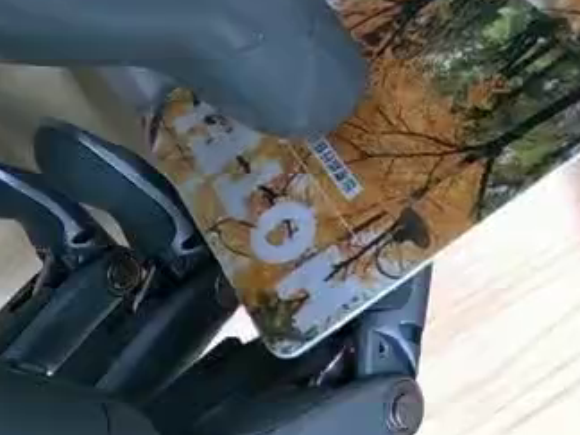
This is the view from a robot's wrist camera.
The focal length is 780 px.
From where this photo was taken, how far away is point (453, 391)?
~209 mm.
Tell me the distance from the viewpoint to point (8, 113).
~165 mm.
What is the direct line distance between point (564, 398) and point (573, 190)?
~65 mm.
What's the distance to point (478, 321) from the camera position?
~202 mm.
